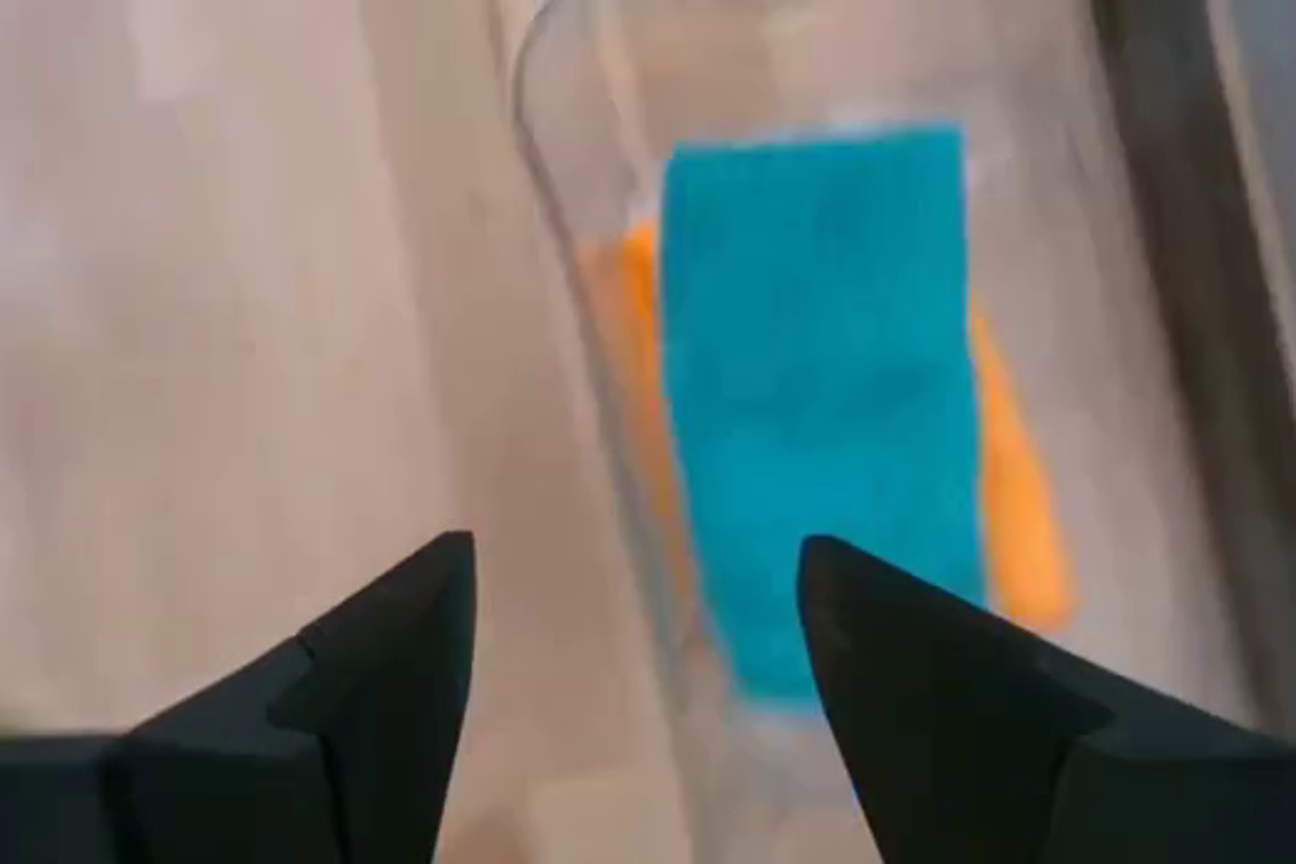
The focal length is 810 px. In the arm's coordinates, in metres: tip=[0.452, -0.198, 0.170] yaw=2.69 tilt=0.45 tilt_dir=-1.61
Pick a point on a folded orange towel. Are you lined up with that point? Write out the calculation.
Folded orange towel: at (1024, 507)
Going straight down, the gripper lands at: (697, 534)
Error right in the picture ≈ 0.098 m
Error up in the picture ≈ 0.006 m
Picture right, in the arm's axes = (cos(yaw), sin(yaw)) = (cos(2.69), sin(2.69)) = (-0.900, 0.436)
Picture up, in the arm's axes = (-sin(yaw), cos(yaw)) = (-0.436, -0.900)
Move = error right × picture right + error up × picture up = 0.098 × (-0.900, 0.436) + 0.006 × (-0.436, -0.900) = (-0.091, 0.037) m
Target = tip + move = (0.452, -0.198) + (-0.091, 0.037) = (0.361, -0.161) m
Length of the move = √((-0.091)² + 0.037²) = 0.098 m
Lined up (within 0.02 m)? 0.098 ≥ 0.02, so no
